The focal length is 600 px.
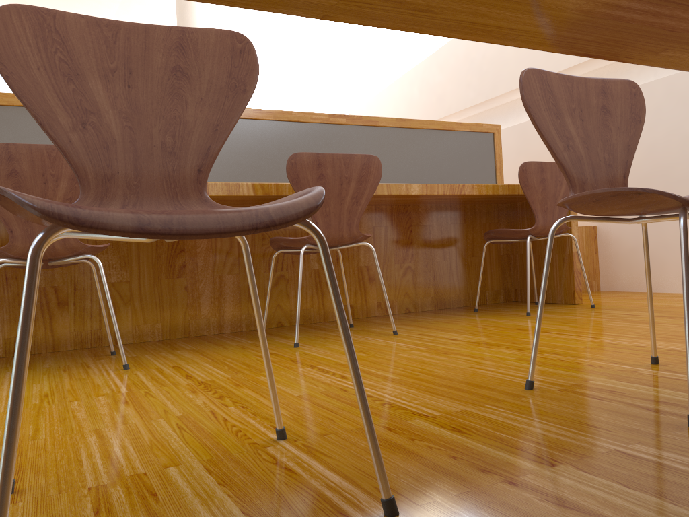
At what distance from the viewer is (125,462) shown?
941 mm

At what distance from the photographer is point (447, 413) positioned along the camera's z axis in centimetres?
112

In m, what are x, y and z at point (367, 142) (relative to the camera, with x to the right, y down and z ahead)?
(0.12, -0.59, 3.06)

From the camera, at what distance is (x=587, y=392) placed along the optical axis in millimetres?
1217

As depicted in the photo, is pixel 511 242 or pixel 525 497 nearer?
pixel 525 497

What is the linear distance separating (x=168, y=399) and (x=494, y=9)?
1099 mm

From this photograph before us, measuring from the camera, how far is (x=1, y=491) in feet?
1.72

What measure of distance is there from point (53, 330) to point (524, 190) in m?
2.06

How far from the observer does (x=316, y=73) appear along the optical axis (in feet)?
25.2

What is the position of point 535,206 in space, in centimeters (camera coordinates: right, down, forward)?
(86, -24, 270)

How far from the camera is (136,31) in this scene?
93cm

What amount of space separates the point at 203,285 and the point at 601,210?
1849mm

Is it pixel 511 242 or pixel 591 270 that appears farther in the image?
pixel 591 270

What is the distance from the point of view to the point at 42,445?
106 centimetres

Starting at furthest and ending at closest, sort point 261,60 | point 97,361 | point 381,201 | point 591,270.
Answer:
point 261,60 → point 591,270 → point 381,201 → point 97,361

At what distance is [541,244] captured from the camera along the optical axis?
3190 mm

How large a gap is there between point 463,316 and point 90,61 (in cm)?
217

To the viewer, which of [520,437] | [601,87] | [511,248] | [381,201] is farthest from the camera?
[511,248]

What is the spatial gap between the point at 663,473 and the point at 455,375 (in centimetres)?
70

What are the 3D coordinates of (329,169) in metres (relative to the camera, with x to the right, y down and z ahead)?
(-0.05, -0.32, 2.16)

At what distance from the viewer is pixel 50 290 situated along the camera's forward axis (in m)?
2.34

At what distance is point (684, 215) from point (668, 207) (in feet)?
0.31

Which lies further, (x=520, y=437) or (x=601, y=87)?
(x=601, y=87)
